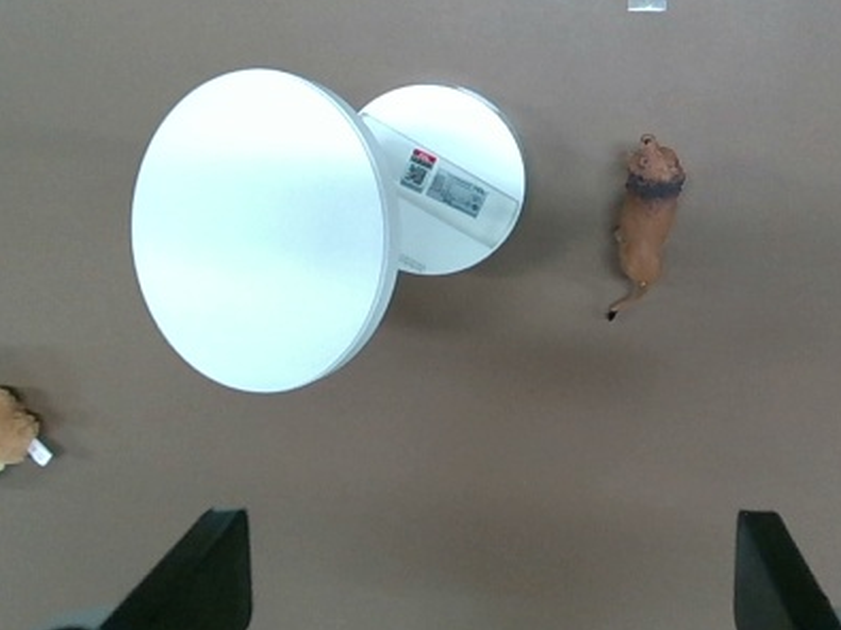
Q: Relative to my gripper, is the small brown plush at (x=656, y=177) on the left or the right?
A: right
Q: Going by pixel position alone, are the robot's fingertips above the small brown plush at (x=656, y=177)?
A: no
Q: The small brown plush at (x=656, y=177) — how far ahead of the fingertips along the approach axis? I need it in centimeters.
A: 30.1 cm
